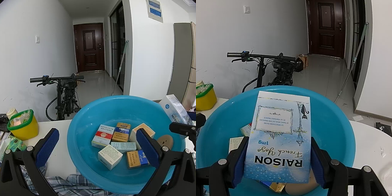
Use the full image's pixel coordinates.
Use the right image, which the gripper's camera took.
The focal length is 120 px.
1. Let's figure out how wide the pale blue RAISON box at 277,139 is.
Somewhere near 5.5 cm.
2. Which is at less depth: the blue basin at 341,126 or the pale blue RAISON box at 277,139?
That would be the pale blue RAISON box.
